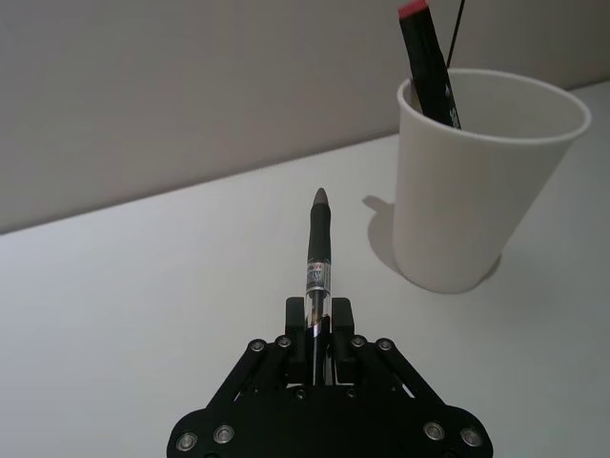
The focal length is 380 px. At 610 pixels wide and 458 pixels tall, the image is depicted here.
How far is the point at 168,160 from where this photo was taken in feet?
1.002

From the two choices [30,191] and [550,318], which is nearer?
[550,318]

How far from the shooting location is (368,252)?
0.864 ft

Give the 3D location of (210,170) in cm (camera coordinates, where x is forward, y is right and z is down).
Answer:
(32.8, -8.2, -5.3)

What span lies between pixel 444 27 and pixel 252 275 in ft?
0.958

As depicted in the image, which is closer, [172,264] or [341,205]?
[172,264]

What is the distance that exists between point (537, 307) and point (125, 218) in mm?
295

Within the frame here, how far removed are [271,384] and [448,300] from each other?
0.137m

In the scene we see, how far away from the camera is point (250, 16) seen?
0.267m

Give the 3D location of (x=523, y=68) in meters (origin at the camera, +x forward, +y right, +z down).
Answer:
(0.430, 0.255, -0.189)

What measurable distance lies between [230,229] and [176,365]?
0.362 ft

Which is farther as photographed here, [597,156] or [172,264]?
[597,156]

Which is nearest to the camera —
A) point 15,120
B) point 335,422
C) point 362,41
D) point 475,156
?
point 335,422

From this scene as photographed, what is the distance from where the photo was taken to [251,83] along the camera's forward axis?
297 mm

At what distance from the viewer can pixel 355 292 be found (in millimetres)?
237

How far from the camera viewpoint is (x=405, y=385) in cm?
14.5

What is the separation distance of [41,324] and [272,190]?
186 mm

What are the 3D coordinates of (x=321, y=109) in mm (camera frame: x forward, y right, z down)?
(342, 16, -111)

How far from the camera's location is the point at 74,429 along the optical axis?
0.177 m

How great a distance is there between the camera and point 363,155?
1.190ft

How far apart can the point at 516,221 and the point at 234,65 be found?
221 millimetres

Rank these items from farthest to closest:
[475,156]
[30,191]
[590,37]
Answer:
[590,37], [30,191], [475,156]

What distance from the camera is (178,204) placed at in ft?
0.995
